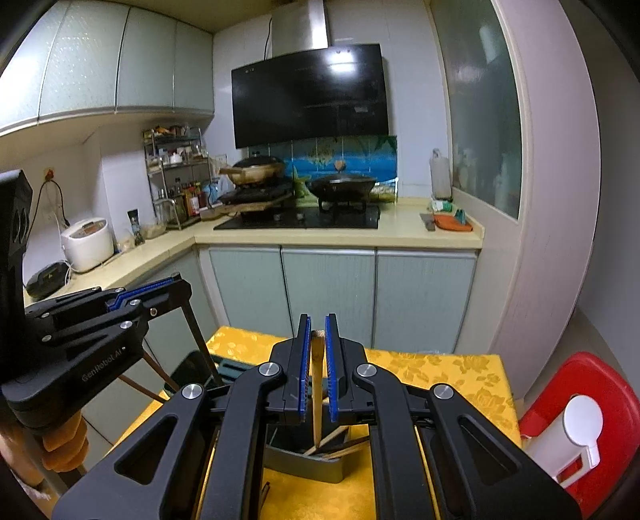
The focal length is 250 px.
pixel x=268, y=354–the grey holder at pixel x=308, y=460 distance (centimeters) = 31.6
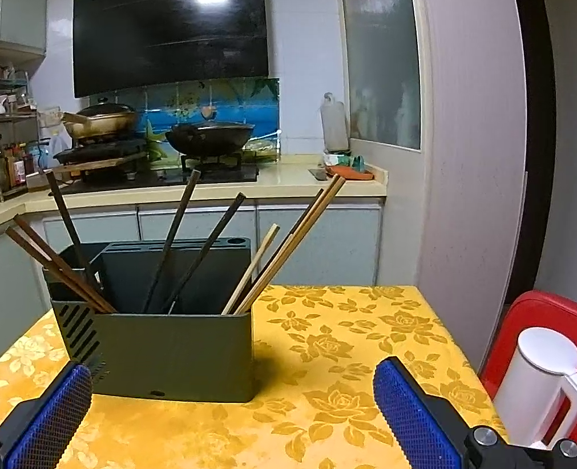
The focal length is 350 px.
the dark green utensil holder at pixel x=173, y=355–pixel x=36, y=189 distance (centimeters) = 129.8
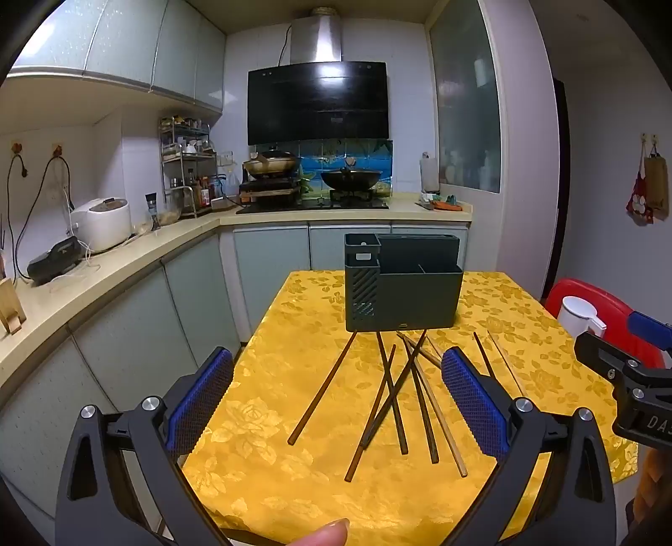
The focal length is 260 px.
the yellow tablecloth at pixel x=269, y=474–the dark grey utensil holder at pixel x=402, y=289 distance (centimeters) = 34.3
